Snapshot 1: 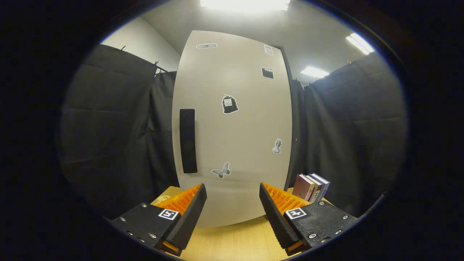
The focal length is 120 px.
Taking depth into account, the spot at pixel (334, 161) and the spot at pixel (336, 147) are 16.3 centimetres apart.
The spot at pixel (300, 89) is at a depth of 135.4 centimetres.
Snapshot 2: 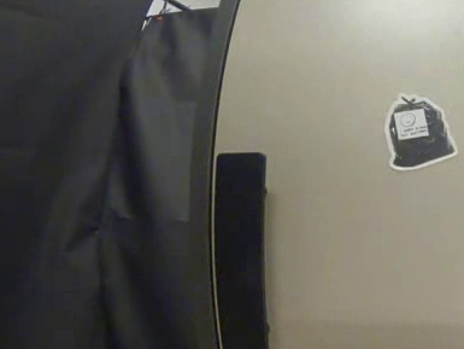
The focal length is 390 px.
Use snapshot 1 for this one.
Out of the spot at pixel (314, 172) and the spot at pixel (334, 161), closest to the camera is the spot at pixel (334, 161).
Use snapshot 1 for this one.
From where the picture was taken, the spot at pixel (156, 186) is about 79.8 centimetres away.
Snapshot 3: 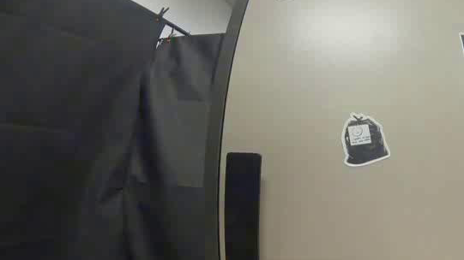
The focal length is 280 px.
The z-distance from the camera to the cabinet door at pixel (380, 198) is 20.9 centimetres.
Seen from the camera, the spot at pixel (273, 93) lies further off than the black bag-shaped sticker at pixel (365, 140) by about 4.2 centimetres.
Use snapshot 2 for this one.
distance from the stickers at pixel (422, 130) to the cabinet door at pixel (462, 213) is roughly 6.2 centimetres
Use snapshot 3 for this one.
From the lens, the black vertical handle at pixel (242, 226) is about 22.4 centimetres away.
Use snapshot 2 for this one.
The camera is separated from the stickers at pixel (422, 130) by 21.4 centimetres.
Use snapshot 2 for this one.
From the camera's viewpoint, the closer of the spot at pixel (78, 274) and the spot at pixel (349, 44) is the spot at pixel (349, 44).
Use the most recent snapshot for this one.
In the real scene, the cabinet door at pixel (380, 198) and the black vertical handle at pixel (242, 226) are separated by 12.3 centimetres, point to point.
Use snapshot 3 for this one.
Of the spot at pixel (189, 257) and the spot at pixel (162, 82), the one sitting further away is the spot at pixel (162, 82).
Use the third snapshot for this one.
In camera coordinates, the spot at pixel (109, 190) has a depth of 98.8 centimetres.
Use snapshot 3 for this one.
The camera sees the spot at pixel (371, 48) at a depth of 24.3 centimetres.
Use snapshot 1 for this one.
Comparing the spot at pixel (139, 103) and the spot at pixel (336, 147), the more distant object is the spot at pixel (336, 147).
